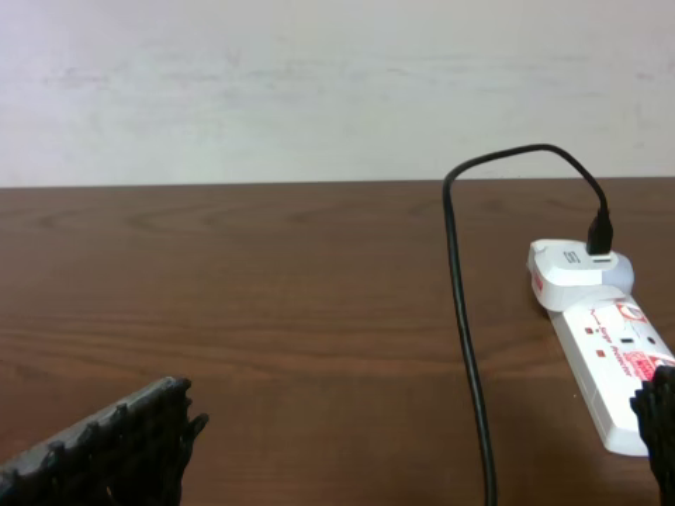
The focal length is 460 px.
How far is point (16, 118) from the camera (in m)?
0.575
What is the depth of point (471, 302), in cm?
38.5
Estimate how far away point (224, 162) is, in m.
0.607
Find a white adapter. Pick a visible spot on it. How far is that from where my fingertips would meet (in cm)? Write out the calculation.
Where the fingertips would meet: pixel (402, 418), depth ≈ 9.5 cm
White adapter: pixel (615, 349), depth ≈ 30.1 cm
Ahead = object depth - fingertip depth = 30.1 - 9.5 = 20.6 cm
Right of the fingertips ≈ 14.1 cm
Down from the fingertips ≈ 3.1 cm
Straight-line distance = √(ahead² + right² + down²) = √(20.6² + 14.1² + 3.1²) = 25.2 cm
